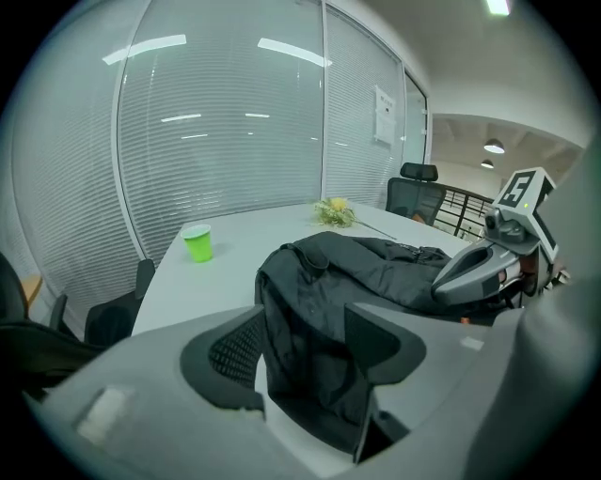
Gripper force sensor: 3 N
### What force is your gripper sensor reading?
My gripper force sensor reads 3 N.

### How far does the camera sit from the spot at (272, 117)? Use a full sentence.
In camera coordinates, the spot at (272, 117) has a depth of 58.6 cm.

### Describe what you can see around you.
A crumpled dark garment lies across a white table, with a green cup and a small bunch of yellow and green flowers further back. Another gripper with a black and white marker on it is at the right, touching the fabric. Office chairs stand around the table, and glass partitions with blinds are behind it.

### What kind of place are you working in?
I'm in an office-like room with glass partitions and blinds.

### When you look at this picture and think about how far things are from the camera, which would you say is nearer, the point at (375, 267) or the spot at (363, 350)? Use a full sentence.
The nearer to the camera, of the point at (375, 267) and the spot at (363, 350), is the spot at (363, 350).

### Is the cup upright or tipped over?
Upright

